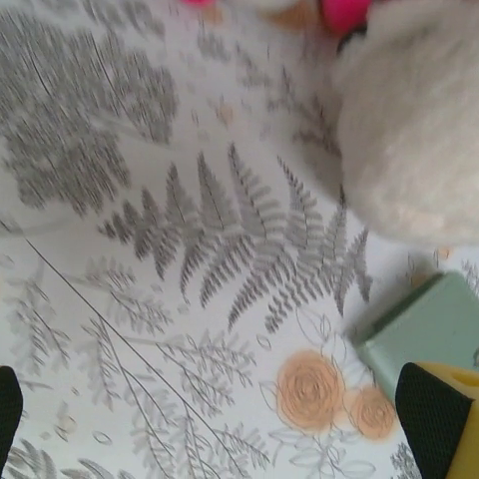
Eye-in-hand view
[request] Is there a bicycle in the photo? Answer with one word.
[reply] No
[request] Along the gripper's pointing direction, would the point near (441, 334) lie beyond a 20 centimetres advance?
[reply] no
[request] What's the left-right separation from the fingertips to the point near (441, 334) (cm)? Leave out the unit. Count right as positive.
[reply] +12.8
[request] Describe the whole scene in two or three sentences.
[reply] A white surface printed with grey ferns, leafy branches and orange flowers fills most of the view. A fuzzy off-white object sits at the upper right, with a flat, muted green item with rounded corners below it. Bright pink shows at the top edge, and dark gripper tips and something yellow show near the bottom corners.
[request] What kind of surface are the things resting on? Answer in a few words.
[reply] A white surface with a botanical print
